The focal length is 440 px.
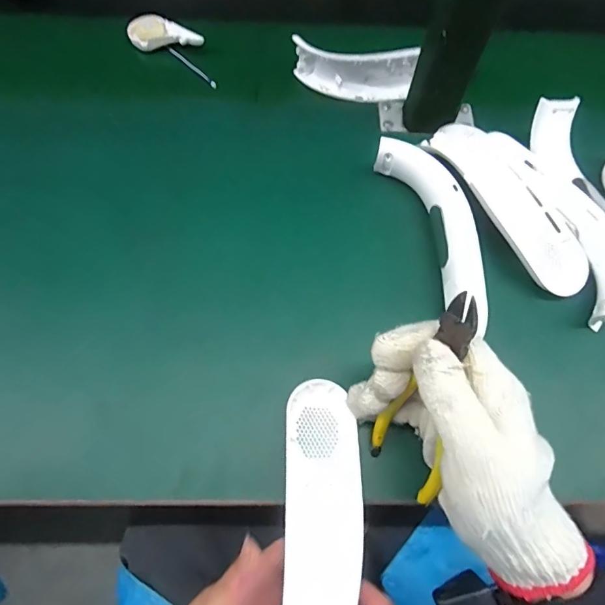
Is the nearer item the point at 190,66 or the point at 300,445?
the point at 300,445

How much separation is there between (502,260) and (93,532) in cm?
106.5

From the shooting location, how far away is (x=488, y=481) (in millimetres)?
233

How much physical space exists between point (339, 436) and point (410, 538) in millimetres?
268

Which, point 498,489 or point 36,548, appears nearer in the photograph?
point 498,489

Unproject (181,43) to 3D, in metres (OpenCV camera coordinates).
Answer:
(-0.135, -0.289, 0.485)

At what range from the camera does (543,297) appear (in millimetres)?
390

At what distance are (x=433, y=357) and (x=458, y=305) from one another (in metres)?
0.035

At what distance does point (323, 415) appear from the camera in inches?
13.70

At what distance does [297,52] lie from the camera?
472 mm

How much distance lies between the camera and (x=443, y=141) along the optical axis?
0.422 meters

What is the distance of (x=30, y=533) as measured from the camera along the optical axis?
100.9cm

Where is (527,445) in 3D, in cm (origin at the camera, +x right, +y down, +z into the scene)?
(12.5, 7.9, 24.7)

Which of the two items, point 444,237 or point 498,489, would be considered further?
point 444,237

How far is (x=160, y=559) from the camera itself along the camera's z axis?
1.657 feet

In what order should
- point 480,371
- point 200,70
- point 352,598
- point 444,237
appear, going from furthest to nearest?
1. point 200,70
2. point 444,237
3. point 352,598
4. point 480,371

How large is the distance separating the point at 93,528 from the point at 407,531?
31.95 inches

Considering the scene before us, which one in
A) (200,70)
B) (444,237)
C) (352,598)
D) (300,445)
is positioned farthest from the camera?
(200,70)

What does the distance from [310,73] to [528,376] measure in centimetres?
38.3

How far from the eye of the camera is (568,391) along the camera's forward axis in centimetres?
37.5

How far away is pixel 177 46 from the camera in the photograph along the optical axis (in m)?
0.490

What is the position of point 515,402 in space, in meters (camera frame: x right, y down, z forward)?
(0.122, 0.057, 0.255)

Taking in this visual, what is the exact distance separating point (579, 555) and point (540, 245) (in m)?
0.253
